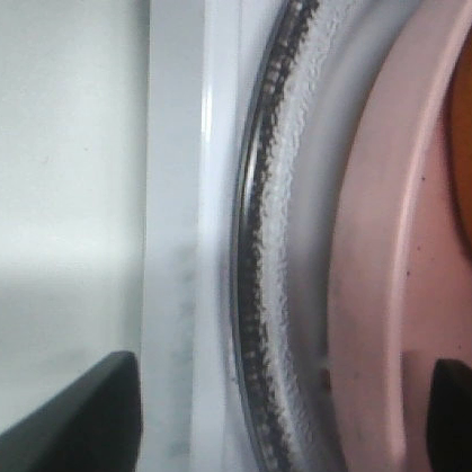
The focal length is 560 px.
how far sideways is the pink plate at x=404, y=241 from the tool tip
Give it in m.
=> To be in line with the pink plate at x=404, y=241, the fingertips should slide 0.019 m right.
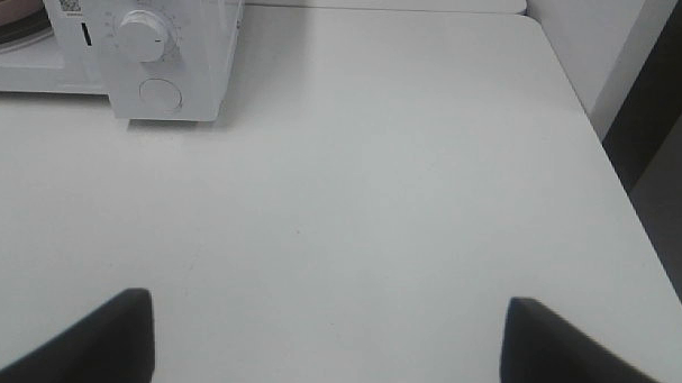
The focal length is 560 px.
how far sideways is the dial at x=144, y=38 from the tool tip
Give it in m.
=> To be in line with the dial at x=144, y=38, the fingertips should slide 0.140 m left.
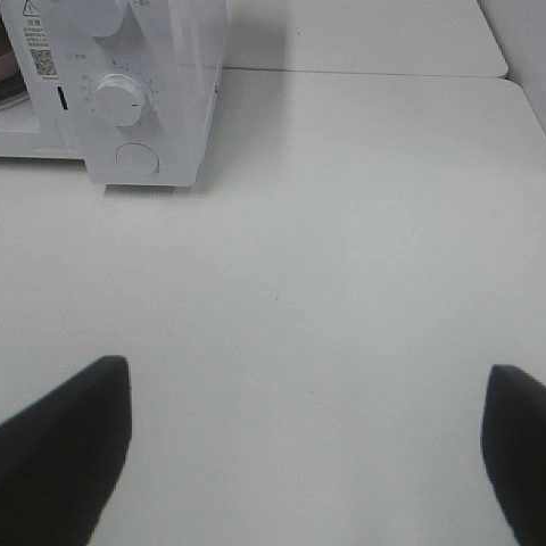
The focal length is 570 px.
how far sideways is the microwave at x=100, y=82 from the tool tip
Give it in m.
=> To be in line with the microwave at x=100, y=82, the fingertips should slide 0.156 m left.
